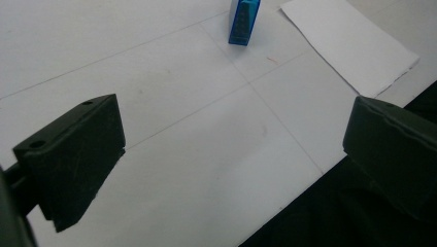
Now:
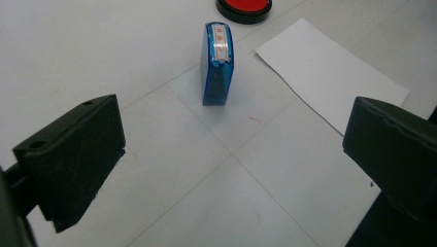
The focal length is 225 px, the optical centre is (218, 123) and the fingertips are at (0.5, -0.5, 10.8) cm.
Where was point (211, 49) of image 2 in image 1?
out of view
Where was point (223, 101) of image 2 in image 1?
[246, 41]
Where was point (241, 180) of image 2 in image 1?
[254, 103]
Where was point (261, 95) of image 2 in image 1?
[280, 42]
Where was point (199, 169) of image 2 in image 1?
[220, 89]
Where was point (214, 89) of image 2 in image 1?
[240, 27]
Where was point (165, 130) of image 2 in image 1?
[194, 57]
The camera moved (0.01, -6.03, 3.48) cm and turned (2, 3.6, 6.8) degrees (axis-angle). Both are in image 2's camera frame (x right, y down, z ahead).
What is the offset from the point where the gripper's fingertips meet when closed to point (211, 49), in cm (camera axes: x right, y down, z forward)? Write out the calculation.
In image 1: out of view, so can't triangulate
Depth by eye ≈ 16.6 cm
Right of the camera = (x - centre x) * depth / focal length = (211 - 218) * 16.6 / 225 = -0.5 cm
Down from the camera = (y - centre y) * depth / focal length = (49 - 123) * 16.6 / 225 = -5.5 cm
Offset = (right, down, depth) - fingertips = (-0.5, -5.5, 16.6) - (0.5, -0.5, 10.8) = (-1.0, -5.0, 5.8) cm
Would closing now pinch that exact spot? no
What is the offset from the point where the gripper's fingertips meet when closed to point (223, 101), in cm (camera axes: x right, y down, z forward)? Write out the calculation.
In image 1: (246, 41)
Lens distortion: small
With the camera's turn undone = (246, 41) rotated by (-2, -3.6, -6.8) degrees = (222, 48)
Disparity in y = 48 - 101 = -53 px
Pixels from centre = 48 - 123 = -75 px
Depth = (focal length * move down - pixels from centre * move ahead) / disparity = (225 * (-6.03) - (-75) * 3.48) / (-53) = (-1356.75 - (-261)) / (-53) = -1095.75 / (-53) = 20.7 cm
Right of the camera = (x - centre x) * depth / focal length = (223 - 218) * 20.7 / 225 = 0.5 cm
Down from the camera = (y - centre y) * depth / focal length = (101 - 123) * 20.7 / 225 = -2.0 cm
Offset = (right, down, depth) - fingertips = (0.5, -2.0, 20.7) - (0.5, -0.5, 10.8) = (0.0, -1.5, 9.9) cm
Would closing now pinch that exact spot? no
